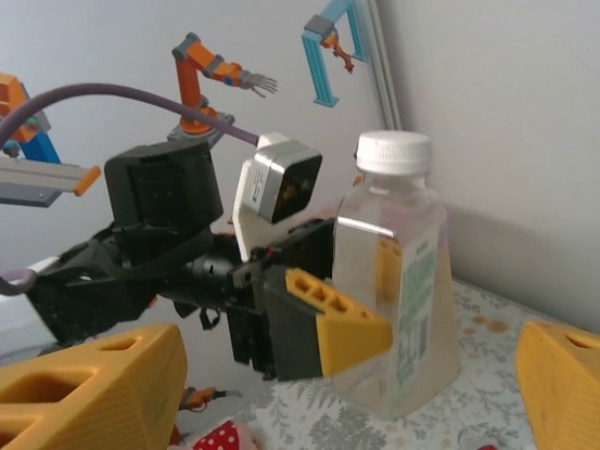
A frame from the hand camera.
tool tip to the white bottle cap along axis ... 13 centimetres
L/R of the white bottle cap w.r.t. gripper ... right
